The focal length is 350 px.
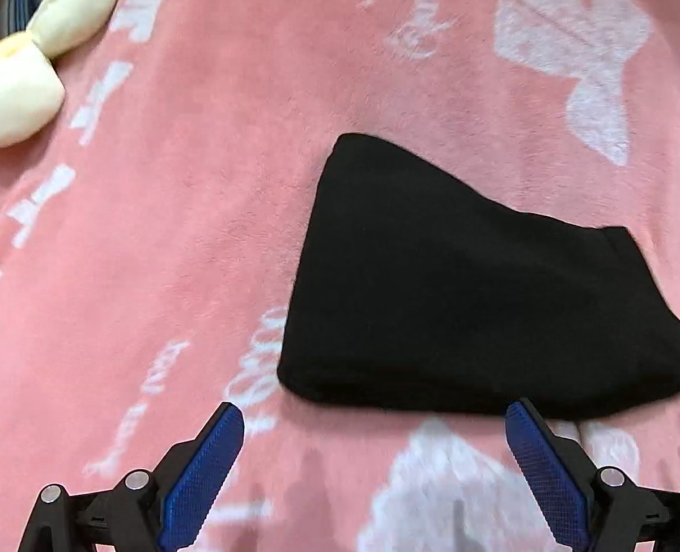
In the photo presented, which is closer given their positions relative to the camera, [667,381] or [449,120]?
[667,381]

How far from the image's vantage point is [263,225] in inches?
10.74

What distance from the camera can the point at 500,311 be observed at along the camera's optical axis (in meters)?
0.189

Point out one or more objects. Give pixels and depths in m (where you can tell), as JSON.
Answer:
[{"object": "black pants", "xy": [453, 303], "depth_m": 0.185}, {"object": "pink blanket", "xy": [147, 247], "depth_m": 0.262}, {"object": "cream flower-shaped plush", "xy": [16, 65]}]

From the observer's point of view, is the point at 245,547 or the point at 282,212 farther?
the point at 282,212

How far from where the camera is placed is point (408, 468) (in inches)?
6.12

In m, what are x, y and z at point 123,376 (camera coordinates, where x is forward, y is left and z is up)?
(0.179, 0.134, -0.057)

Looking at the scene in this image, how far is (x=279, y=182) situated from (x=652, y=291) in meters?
0.338

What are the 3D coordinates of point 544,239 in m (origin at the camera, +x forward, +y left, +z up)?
(0.246, -0.162, 0.033)

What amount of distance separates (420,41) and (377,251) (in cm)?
26.9

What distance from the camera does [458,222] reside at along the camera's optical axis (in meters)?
0.229

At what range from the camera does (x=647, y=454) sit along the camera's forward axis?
15.4cm

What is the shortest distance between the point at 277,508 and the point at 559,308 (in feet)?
0.672

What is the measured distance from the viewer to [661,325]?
18.1 cm

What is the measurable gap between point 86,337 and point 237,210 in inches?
6.16

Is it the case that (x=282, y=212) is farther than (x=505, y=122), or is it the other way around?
(x=505, y=122)

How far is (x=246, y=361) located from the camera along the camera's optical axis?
0.192 meters

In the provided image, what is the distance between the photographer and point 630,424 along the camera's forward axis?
17.5cm
